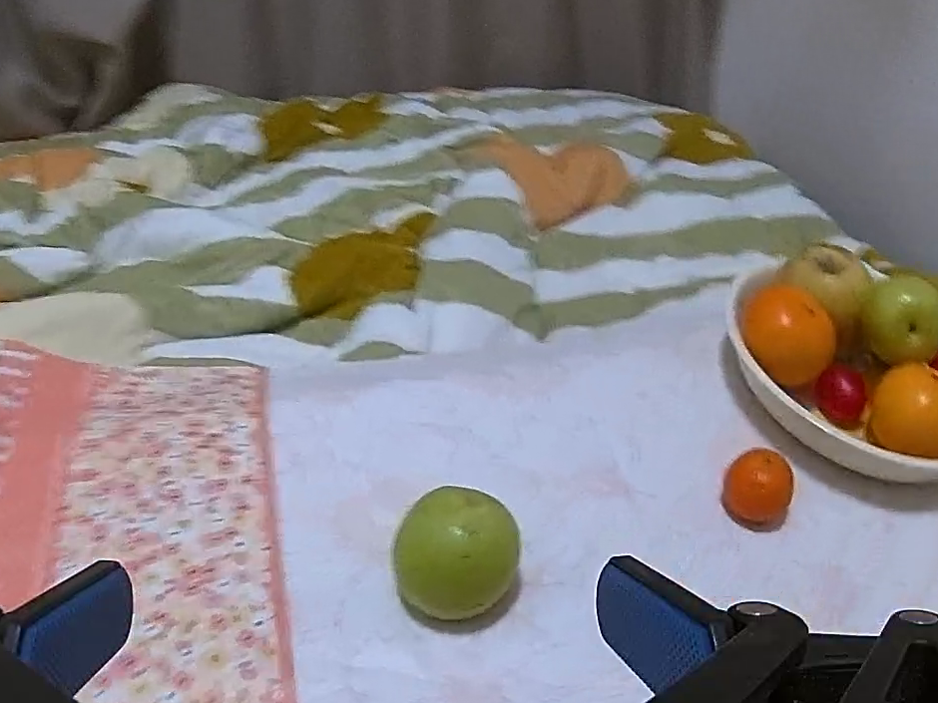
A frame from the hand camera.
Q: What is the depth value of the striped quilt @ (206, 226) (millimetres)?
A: It's 892 millimetres away.
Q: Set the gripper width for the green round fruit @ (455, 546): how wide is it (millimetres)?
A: Best guess: 50 millimetres.
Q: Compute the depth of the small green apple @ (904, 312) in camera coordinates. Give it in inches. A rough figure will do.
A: I'd estimate 13 inches.
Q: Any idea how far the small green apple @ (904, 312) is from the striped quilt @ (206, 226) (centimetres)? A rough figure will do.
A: It comes to 77 centimetres.
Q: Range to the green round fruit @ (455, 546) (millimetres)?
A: Roughly 282 millimetres.
